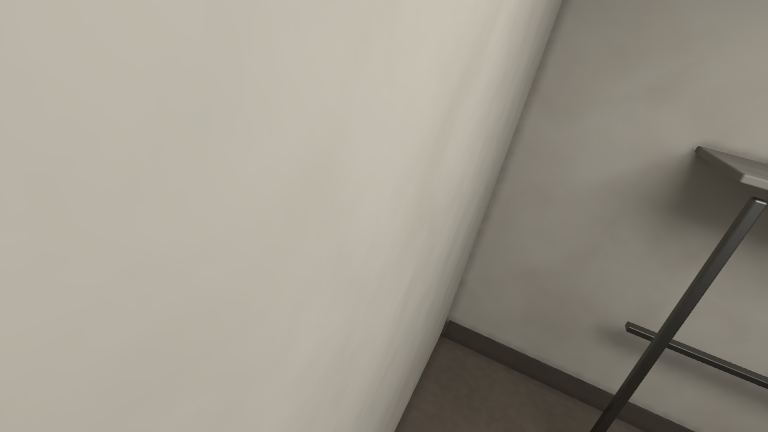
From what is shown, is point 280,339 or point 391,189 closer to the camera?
point 280,339

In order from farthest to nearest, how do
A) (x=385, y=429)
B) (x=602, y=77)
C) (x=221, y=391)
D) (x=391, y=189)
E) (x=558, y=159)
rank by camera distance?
(x=558, y=159), (x=602, y=77), (x=385, y=429), (x=391, y=189), (x=221, y=391)

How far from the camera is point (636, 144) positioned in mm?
1677

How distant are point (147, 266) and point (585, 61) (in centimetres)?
189.5

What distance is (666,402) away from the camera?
6.529ft

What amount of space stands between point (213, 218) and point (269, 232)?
48mm

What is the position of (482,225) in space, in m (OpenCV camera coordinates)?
(0.520, 0.050, 2.075)

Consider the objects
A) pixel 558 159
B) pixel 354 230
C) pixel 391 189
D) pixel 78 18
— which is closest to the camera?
pixel 78 18

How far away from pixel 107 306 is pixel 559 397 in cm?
246.9

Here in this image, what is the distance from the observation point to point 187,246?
16.5 centimetres

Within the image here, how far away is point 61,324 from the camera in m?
0.13

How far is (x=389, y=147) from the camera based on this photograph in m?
0.35

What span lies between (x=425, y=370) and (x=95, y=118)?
7.236 feet

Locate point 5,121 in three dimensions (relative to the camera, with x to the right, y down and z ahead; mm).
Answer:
(-91, -23, 94)

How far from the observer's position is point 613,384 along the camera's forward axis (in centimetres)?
207.2

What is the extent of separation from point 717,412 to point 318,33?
2.60m

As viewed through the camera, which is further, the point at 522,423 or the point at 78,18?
the point at 522,423

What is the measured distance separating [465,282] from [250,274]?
6.920 feet

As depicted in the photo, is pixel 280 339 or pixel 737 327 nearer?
pixel 280 339

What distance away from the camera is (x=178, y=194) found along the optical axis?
0.493ft

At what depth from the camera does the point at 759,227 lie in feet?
5.25

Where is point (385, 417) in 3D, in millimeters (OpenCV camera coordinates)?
(4, 603, 1175)

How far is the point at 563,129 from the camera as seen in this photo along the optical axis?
69.72 inches
